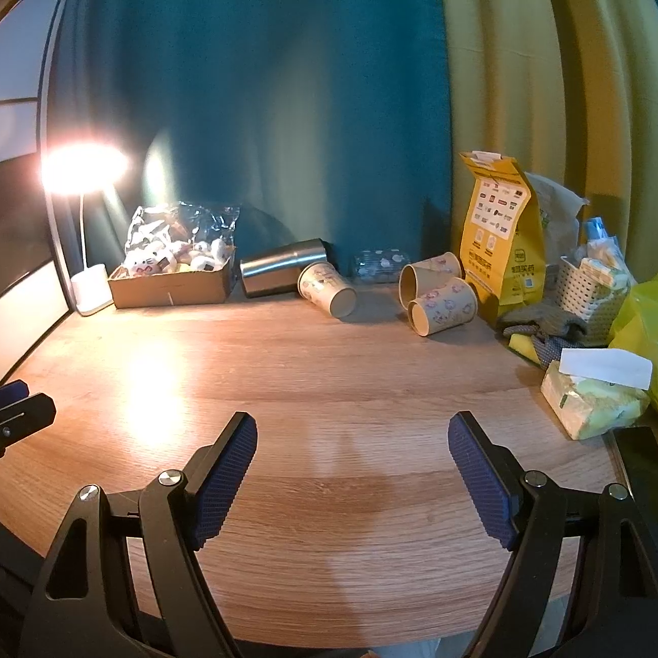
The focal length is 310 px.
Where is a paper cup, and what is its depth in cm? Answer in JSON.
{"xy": [321, 284], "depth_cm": 46.8}
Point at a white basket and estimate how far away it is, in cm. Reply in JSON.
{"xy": [577, 293], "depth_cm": 36.8}
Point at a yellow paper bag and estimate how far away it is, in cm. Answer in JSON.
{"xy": [501, 238], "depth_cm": 39.5}
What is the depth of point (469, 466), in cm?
9.0
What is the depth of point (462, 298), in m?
0.411
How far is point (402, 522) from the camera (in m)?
0.208
